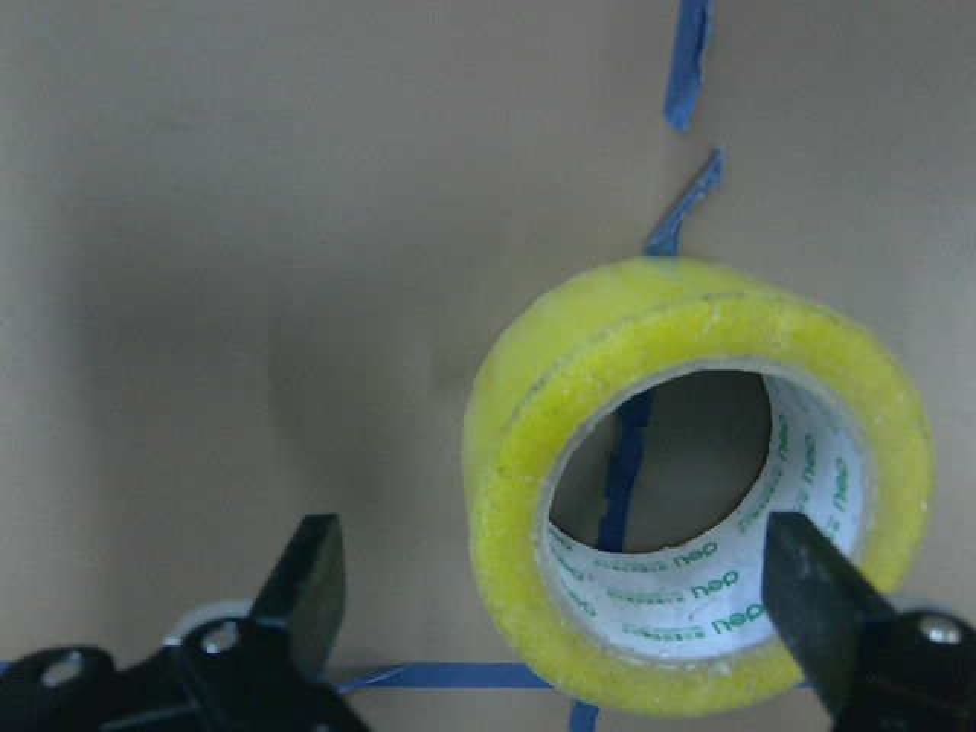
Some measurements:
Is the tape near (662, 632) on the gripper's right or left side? Right.
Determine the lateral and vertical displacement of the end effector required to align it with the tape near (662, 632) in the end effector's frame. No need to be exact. Right 3 centimeters, down 4 centimeters.
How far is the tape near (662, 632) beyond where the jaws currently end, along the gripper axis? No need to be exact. Around 2 centimeters.
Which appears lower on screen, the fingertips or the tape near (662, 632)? The tape near (662, 632).
